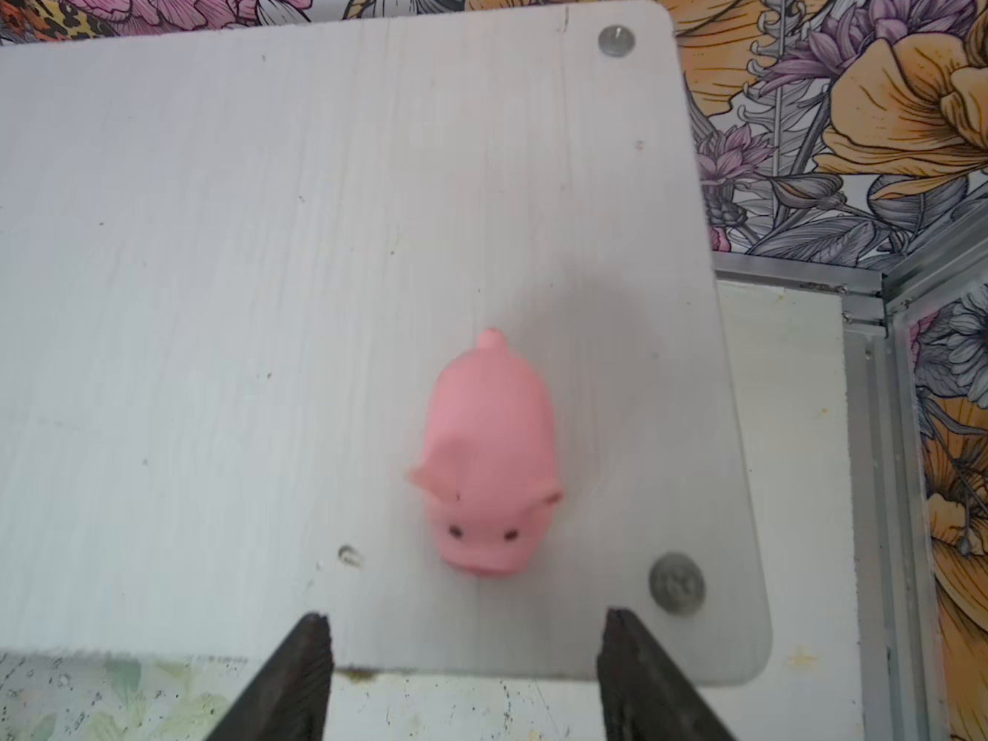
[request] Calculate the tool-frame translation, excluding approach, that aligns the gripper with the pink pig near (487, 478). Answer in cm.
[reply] Right by 0.6 centimeters and up by 2.1 centimeters
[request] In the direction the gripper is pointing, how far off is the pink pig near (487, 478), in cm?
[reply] 1.7 centimeters
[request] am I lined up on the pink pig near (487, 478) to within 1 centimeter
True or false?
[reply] False
